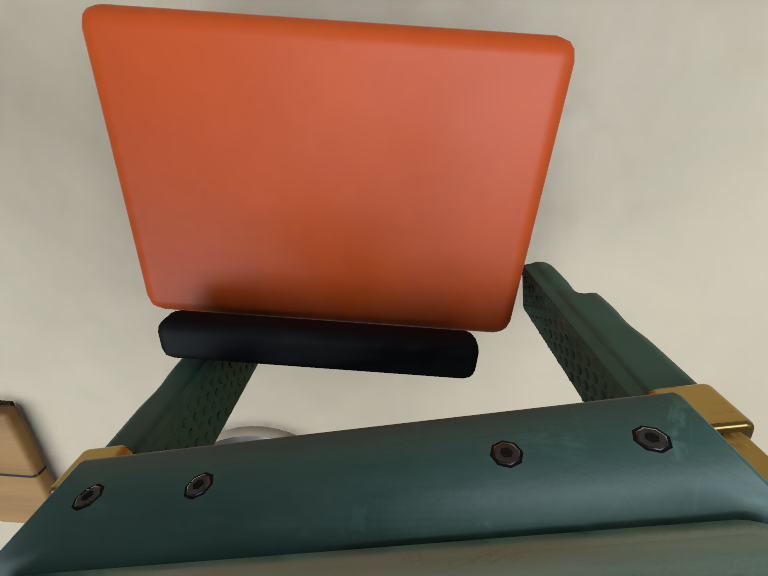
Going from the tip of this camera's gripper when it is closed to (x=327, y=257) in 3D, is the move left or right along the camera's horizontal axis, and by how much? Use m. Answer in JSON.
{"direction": "left", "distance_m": 0.019}

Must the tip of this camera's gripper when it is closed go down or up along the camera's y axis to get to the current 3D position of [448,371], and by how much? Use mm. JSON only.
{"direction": "down", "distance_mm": 18}

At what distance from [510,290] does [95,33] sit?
0.444 feet

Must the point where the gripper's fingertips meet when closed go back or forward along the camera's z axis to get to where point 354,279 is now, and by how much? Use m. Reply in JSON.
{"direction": "back", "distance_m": 0.033}

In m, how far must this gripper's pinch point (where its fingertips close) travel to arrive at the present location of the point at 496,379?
0.10

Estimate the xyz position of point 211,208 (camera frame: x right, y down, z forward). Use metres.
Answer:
(-0.053, -0.024, 0.111)

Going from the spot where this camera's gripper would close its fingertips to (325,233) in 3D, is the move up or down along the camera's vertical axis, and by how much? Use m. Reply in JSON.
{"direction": "up", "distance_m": 0.025}

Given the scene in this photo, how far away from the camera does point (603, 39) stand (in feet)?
0.45

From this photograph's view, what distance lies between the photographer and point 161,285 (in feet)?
0.40

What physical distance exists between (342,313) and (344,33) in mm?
80

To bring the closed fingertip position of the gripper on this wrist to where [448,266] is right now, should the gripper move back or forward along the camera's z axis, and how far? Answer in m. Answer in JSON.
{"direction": "back", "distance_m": 0.036}

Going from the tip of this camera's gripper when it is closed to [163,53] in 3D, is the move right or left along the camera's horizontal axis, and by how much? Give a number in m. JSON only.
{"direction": "left", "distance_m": 0.058}

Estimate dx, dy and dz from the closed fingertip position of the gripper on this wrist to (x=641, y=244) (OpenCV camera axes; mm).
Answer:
(121, -29, 20)

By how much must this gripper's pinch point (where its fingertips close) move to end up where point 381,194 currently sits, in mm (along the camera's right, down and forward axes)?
(-2, -36, -45)

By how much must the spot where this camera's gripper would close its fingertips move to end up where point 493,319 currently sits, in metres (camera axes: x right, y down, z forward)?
(0.036, 0.003, -0.028)

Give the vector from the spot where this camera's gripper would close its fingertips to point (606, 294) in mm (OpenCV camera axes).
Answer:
(112, -5, 32)

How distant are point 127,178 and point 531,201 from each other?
0.394ft

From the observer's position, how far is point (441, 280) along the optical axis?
119 mm

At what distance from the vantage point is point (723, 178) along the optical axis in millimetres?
159

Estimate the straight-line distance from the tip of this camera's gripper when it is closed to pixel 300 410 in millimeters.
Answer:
113
